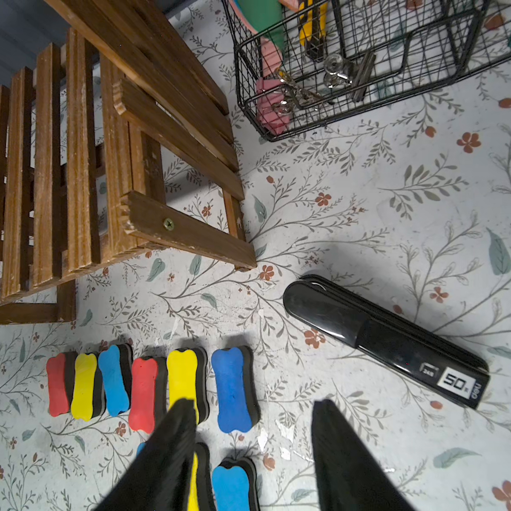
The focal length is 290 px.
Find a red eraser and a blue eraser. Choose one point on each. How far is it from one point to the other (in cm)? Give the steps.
Red eraser: at (147, 400), depth ≈ 31.0 cm
Blue eraser: at (239, 416), depth ≈ 26.6 cm
Difference across the image ≈ 10.1 cm
Depth difference = 31.0 - 26.6 = 4.4 cm
Total distance = √(difference across the image² + depth difference²) = √(10.1² + 4.4²) = 11.0 cm
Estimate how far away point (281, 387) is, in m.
0.28
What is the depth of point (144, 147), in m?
0.20
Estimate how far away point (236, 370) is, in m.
0.27
